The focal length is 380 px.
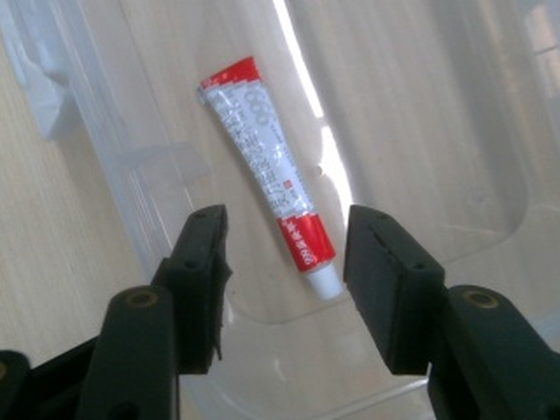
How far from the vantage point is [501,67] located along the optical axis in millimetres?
216

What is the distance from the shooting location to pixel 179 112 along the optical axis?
0.658 feet

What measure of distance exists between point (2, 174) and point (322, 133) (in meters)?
0.175

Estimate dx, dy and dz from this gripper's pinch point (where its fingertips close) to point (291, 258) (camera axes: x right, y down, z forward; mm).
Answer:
(6, 20, 97)

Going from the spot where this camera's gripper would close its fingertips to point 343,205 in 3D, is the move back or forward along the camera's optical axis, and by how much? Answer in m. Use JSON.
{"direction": "forward", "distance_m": 0.099}

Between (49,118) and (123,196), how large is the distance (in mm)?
68

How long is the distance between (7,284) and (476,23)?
293 mm

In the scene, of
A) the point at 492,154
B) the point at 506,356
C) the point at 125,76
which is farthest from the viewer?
the point at 492,154

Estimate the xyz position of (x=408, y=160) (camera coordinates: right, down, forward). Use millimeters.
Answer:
(70, -27, 214)

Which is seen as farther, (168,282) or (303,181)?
(303,181)

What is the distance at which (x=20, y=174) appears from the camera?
19.4 cm

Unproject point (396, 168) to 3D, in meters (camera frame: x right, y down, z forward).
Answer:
(0.063, -0.023, 0.214)

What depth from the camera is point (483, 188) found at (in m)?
0.219

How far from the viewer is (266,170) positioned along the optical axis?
189 mm

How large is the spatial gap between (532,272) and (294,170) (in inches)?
5.87

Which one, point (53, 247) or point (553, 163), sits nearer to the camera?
point (53, 247)

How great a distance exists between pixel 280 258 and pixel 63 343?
129mm

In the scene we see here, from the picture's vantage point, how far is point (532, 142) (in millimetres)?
220

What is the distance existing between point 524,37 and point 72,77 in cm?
22.9

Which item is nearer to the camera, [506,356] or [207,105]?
[506,356]

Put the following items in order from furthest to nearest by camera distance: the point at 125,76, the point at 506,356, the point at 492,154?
the point at 492,154, the point at 125,76, the point at 506,356

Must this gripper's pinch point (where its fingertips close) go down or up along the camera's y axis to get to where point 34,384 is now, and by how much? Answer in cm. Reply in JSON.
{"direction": "down", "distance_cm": 2.0}

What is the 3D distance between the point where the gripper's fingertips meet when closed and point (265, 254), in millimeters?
98

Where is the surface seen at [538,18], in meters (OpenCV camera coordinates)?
(0.140, -0.104, 0.217)

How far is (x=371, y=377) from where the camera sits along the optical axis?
0.218m

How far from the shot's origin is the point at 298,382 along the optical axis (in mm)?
215

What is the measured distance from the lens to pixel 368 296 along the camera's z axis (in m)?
0.091
